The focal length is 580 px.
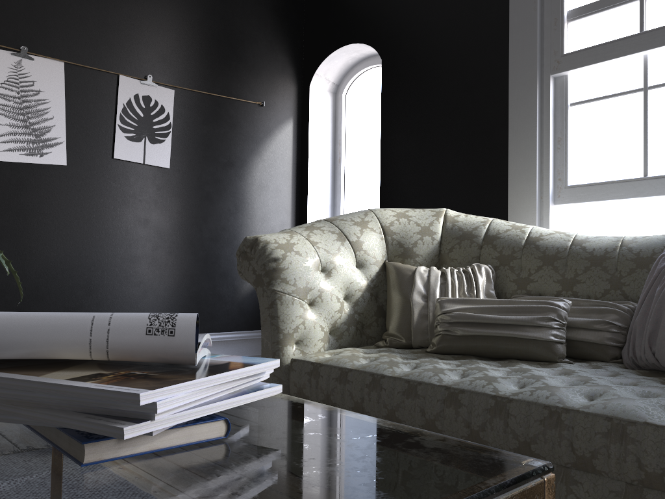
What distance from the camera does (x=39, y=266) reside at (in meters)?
3.53

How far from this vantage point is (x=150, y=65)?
4.03 meters

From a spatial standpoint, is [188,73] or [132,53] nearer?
[132,53]

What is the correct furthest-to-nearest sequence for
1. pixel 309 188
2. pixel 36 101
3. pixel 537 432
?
1. pixel 309 188
2. pixel 36 101
3. pixel 537 432

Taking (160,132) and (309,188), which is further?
(309,188)

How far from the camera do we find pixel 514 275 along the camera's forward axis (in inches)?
105

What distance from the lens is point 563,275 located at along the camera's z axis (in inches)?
98.5

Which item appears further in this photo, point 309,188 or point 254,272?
point 309,188

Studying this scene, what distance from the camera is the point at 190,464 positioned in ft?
1.83

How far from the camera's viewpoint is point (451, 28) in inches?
151

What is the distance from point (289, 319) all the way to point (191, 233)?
2.03 m

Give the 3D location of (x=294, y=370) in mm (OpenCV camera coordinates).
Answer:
(-155, 447, 2349)

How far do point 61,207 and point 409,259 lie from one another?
2244mm

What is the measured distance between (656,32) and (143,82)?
3.11m

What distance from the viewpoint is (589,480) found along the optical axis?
146 centimetres

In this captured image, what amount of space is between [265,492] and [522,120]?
10.4 ft

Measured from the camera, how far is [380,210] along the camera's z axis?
9.82 ft

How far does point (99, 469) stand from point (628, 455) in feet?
4.20

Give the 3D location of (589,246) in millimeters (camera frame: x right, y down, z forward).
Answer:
(1121, -63, 2513)

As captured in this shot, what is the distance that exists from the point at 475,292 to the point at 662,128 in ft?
4.29

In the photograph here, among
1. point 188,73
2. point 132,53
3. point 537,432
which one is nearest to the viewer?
point 537,432

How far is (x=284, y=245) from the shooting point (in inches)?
101

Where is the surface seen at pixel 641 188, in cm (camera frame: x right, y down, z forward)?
(155, -36, 288)
